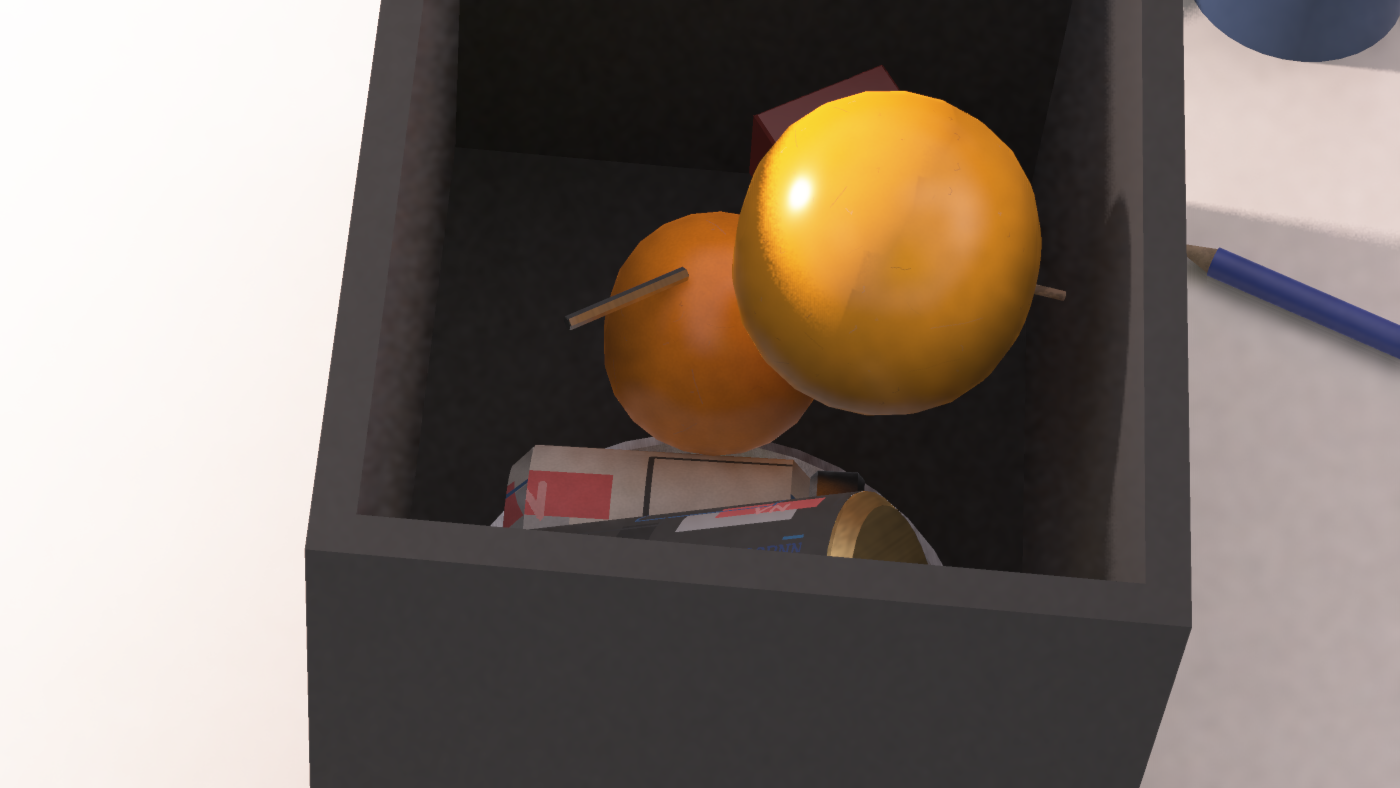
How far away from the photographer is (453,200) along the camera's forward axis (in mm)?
1219

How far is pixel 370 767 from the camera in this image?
966 millimetres

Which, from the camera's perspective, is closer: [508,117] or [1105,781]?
[1105,781]

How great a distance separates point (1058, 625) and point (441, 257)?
361 mm

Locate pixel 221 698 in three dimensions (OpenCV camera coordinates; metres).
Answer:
(-0.135, 0.086, 1.116)

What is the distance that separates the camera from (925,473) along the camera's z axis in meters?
1.17

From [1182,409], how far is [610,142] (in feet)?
1.11

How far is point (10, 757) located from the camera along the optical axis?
3.611 feet

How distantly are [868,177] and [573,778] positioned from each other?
163mm

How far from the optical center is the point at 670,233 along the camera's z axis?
1.08 meters

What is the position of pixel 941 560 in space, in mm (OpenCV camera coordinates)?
(70, 49, 1156)

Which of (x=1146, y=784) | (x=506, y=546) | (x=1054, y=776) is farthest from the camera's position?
(x=1146, y=784)

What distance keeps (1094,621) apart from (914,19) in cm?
32.2

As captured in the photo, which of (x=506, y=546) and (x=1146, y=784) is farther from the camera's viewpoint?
(x=1146, y=784)

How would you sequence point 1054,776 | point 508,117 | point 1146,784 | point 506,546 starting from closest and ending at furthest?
point 506,546 < point 1054,776 < point 1146,784 < point 508,117

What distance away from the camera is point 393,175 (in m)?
0.95

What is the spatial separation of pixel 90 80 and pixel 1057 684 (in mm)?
455

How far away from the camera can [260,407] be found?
1.17m

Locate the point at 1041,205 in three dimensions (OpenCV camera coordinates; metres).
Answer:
(0.103, -0.057, 1.193)

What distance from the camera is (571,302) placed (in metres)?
1.20

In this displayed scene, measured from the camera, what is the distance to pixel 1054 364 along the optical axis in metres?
1.12

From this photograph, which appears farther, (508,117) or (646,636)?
(508,117)

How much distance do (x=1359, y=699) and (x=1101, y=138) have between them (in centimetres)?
19.7
